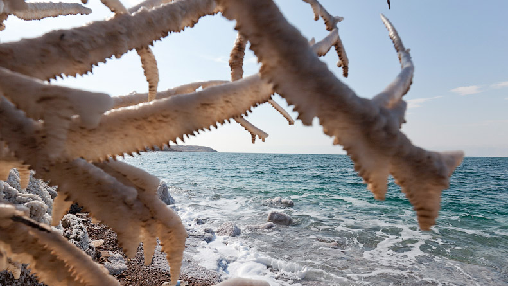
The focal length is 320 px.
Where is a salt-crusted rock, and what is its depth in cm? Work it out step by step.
Pixel: (78, 234)
Edges: (64, 216), (95, 258)
Size in pixels = √((95 − 64)² + (258 − 216)²) = 52 px
Actual size ≈ 40.0 cm
Distance from the camera = focal length × actual size ÷ size in pixels = 320 × 40.0 ÷ 52 = 246.2 cm
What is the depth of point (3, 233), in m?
0.752
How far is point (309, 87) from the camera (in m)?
0.629
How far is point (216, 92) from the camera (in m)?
0.743
